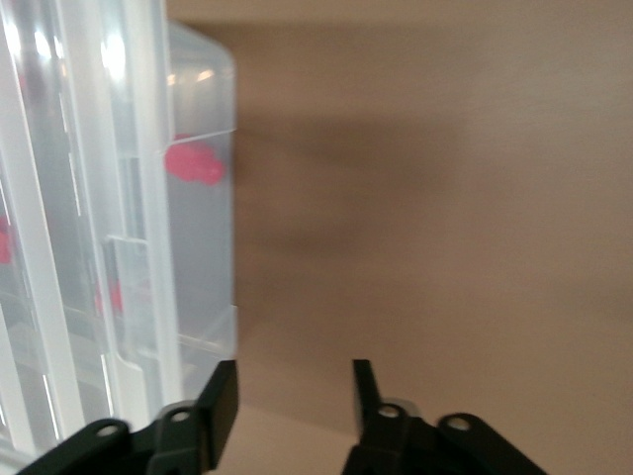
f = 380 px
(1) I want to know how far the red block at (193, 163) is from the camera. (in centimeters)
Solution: It's roughly 32.9 centimetres from the lens.
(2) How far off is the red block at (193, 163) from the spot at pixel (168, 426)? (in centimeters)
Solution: Roughly 25.8 centimetres in a straight line.
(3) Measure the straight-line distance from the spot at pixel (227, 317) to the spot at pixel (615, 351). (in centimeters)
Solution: ~36.4 centimetres
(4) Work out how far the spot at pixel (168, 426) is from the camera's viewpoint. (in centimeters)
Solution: Looks like 11.0 centimetres.
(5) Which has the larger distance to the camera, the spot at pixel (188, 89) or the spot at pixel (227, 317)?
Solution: That would be the spot at pixel (227, 317).
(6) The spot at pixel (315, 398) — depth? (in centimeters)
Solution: The spot at pixel (315, 398) sits about 43.1 centimetres away.
